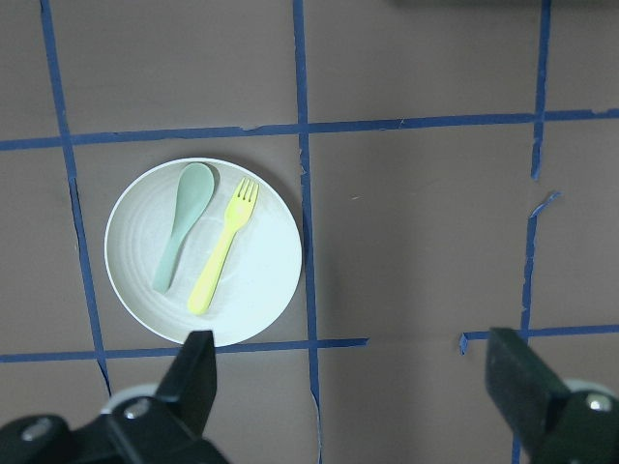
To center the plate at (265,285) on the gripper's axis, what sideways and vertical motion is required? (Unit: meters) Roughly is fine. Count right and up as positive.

-0.07, -0.09

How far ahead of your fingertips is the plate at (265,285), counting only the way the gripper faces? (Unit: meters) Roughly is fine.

0.32

